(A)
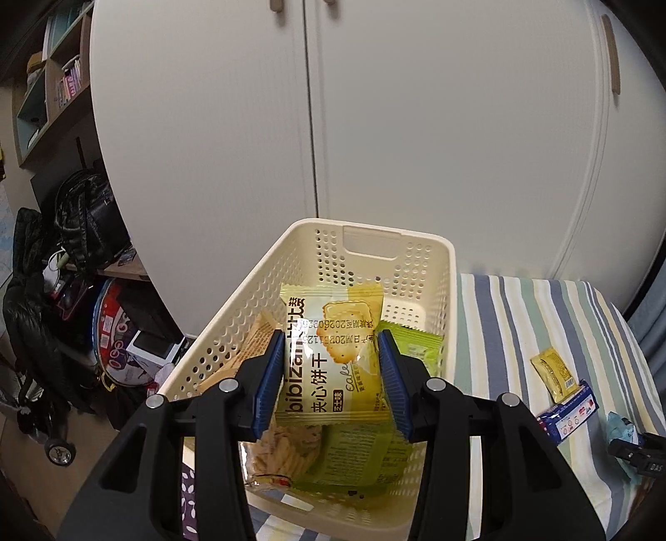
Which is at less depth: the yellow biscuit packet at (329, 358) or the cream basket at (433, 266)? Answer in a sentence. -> The yellow biscuit packet is closest.
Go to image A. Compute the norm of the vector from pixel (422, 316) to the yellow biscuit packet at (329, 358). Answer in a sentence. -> It's about 238 mm.
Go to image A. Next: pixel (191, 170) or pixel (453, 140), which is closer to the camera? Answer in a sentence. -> Pixel (453, 140) is in front.
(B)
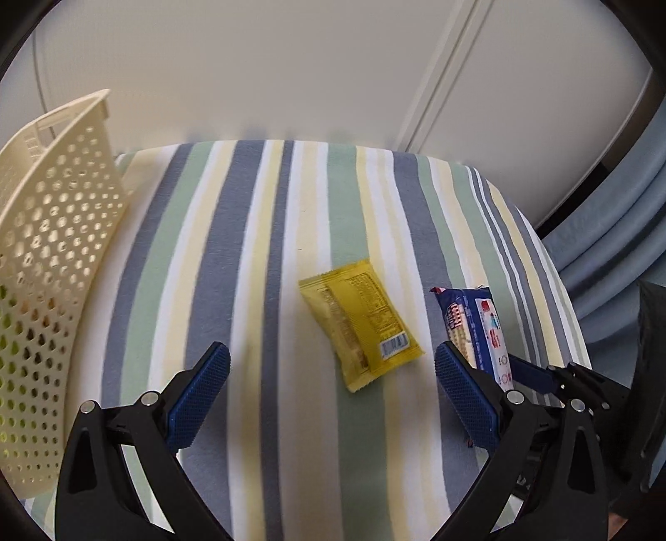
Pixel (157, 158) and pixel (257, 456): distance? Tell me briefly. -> About 276 mm, straight-line.
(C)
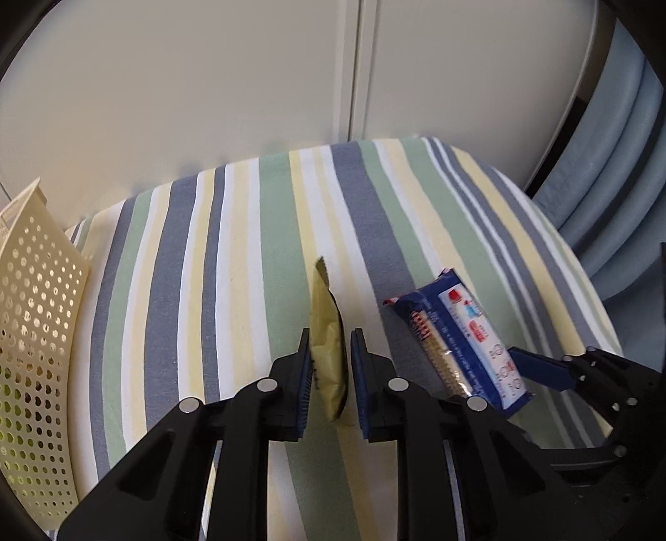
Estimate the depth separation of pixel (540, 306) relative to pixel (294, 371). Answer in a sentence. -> That's about 89 mm.
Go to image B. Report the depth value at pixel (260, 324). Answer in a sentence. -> I'd say 156 mm.
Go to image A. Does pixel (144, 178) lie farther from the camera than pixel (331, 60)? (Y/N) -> Y
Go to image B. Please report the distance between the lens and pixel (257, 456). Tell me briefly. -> Around 116 mm.
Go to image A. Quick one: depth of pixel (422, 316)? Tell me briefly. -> Depth: 317 mm.
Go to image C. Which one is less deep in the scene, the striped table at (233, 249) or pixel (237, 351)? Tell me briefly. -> Closer: pixel (237, 351)
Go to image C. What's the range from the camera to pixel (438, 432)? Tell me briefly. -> Estimated at 53 mm.
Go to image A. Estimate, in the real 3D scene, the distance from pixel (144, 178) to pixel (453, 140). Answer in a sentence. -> It comes to 501 mm.
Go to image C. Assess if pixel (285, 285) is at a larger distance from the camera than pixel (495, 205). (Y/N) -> N
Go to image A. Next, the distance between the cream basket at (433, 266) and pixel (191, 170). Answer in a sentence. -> It's about 378 mm.
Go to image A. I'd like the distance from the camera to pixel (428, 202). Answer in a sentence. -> I'd estimate 322 mm.
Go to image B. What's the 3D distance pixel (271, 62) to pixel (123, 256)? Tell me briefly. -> Looks like 208 mm.
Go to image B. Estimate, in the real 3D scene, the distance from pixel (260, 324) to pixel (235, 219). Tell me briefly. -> Around 88 mm, point to point.
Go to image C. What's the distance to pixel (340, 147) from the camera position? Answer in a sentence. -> The camera is 253 mm from pixel (340, 147).
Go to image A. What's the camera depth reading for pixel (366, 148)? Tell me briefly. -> 291 mm from the camera.
